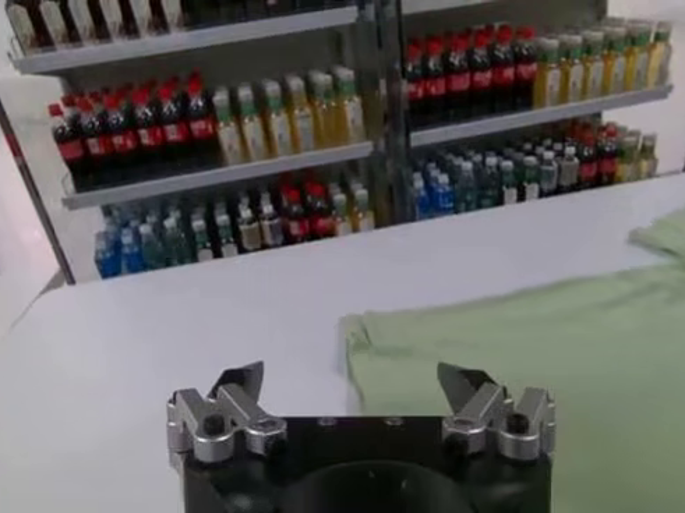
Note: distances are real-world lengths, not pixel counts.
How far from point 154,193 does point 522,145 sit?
1203 mm

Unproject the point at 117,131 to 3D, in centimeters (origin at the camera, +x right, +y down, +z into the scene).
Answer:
(-59.1, -32.8, 118.2)

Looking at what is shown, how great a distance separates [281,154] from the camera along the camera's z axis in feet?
4.302

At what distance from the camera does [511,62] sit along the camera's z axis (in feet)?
4.429

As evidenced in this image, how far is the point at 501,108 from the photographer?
140.8 centimetres

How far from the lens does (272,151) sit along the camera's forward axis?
4.318 feet

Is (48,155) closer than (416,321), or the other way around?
(416,321)

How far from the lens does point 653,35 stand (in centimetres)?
139.0

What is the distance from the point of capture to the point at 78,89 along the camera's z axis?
137.7cm

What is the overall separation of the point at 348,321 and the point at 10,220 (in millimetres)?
1929

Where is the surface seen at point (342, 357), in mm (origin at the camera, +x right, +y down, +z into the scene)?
(0, 86, 388)

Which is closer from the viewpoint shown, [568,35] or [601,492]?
[601,492]

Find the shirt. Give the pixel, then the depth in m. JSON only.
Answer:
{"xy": [574, 336], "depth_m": 0.392}

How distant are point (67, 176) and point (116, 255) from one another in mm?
253

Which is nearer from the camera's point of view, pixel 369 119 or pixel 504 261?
pixel 504 261

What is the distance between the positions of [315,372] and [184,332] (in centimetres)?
15.0

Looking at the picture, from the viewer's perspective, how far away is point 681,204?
570 millimetres

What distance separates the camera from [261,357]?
396 mm
